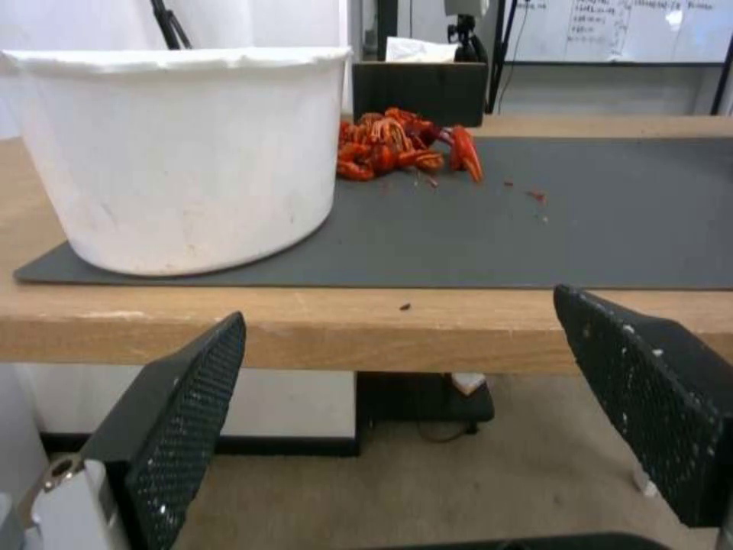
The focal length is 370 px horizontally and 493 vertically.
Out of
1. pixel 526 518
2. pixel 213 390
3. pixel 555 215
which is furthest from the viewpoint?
pixel 526 518

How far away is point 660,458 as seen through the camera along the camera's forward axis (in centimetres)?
7.5

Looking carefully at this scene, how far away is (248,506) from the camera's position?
39.16 inches

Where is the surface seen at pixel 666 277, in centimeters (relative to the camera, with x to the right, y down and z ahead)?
(18.0, -0.1, 22.2)

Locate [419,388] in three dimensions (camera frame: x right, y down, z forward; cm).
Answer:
(17.6, 27.2, 123.5)

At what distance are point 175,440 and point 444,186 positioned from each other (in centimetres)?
32.0

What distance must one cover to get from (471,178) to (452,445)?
89.9 centimetres

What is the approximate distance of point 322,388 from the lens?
3.407ft

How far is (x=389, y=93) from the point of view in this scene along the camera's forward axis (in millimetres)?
620

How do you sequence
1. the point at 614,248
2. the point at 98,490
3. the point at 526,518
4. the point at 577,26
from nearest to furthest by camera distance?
1. the point at 98,490
2. the point at 614,248
3. the point at 526,518
4. the point at 577,26

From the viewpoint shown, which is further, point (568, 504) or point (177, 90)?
point (568, 504)

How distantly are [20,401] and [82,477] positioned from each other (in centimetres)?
132.8

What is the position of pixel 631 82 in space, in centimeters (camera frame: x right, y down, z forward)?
(198.3, -110.3, 275.7)

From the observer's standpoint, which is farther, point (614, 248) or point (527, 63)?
point (527, 63)

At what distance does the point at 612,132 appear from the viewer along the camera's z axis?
61.2 cm

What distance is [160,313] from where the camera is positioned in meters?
0.195

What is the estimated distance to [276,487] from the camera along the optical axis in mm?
1032

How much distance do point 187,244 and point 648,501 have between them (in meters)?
1.269

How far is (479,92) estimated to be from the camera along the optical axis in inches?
24.83

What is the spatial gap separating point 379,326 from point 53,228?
0.884ft

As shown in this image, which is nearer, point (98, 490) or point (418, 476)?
point (98, 490)

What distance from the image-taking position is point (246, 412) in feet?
3.531

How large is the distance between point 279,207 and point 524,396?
127.2cm
